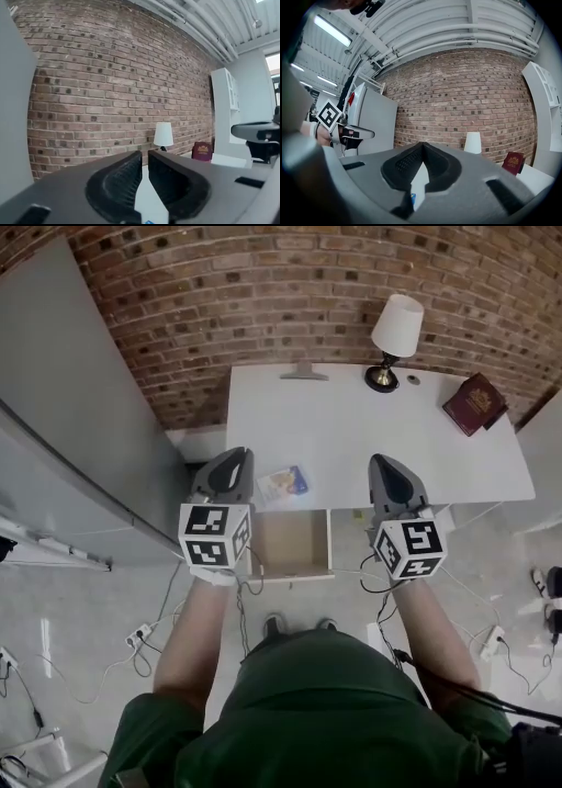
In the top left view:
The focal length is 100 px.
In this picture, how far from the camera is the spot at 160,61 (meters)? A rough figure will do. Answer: 0.94
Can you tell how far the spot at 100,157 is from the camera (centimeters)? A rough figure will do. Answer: 67
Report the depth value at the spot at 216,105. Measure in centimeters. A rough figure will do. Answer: 132
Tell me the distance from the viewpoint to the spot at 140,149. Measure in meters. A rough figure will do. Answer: 0.81
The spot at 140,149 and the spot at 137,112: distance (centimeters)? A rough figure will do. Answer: 32
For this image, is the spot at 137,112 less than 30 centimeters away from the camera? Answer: no
